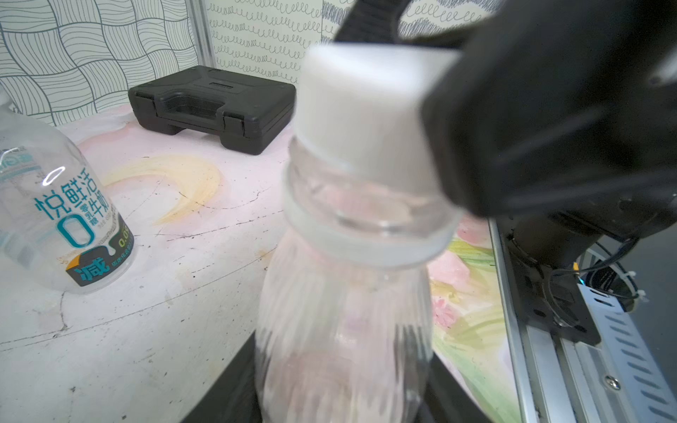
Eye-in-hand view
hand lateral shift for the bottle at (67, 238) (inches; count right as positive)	-8.0
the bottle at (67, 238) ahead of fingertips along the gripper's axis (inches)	3.4
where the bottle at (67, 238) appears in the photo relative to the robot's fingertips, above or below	above
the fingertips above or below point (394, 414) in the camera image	above
